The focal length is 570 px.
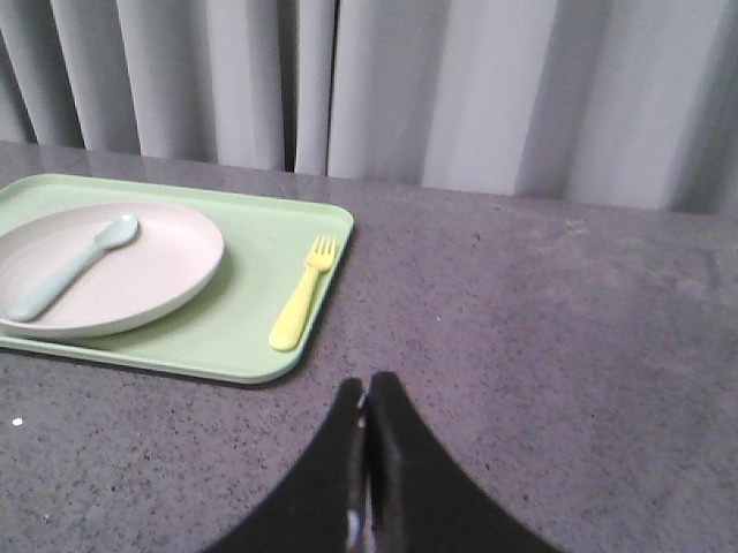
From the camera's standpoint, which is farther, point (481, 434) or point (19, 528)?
point (481, 434)

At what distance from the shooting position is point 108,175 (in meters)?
0.682

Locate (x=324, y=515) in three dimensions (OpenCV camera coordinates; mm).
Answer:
(-5, 30, 68)

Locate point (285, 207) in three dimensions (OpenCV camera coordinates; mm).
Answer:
(-86, -60, 612)

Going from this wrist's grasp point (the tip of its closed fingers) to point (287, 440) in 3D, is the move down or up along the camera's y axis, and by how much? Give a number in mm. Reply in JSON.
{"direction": "down", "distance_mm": 79}

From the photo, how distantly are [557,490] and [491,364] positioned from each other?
108 mm

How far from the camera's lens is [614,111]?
24.78 inches

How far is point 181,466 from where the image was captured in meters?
0.337

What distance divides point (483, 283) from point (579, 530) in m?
0.238

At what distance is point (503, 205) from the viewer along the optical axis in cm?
64.9

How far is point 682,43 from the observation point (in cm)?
57.4

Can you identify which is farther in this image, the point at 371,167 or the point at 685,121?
the point at 371,167

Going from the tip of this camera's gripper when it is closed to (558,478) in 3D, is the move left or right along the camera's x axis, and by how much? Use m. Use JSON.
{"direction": "right", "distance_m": 0.111}

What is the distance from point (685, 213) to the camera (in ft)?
2.125

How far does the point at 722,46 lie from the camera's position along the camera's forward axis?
0.568m

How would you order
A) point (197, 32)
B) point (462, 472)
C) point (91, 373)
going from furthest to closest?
point (197, 32)
point (91, 373)
point (462, 472)

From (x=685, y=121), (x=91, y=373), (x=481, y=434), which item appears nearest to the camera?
(x=481, y=434)

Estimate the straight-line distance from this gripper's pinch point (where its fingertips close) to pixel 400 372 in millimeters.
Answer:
297

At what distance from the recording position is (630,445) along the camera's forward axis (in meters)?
0.361

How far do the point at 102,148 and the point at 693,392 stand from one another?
728 mm

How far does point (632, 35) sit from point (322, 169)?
371 mm

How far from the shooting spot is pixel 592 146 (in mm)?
658

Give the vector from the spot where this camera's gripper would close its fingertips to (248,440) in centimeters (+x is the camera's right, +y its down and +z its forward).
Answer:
(-7.5, 7.8, 23.7)

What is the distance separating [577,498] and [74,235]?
47.6 cm

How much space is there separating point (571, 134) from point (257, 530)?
66.8 cm

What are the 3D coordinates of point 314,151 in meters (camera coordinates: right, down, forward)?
(-0.063, -0.138, 0.702)

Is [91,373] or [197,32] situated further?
[197,32]
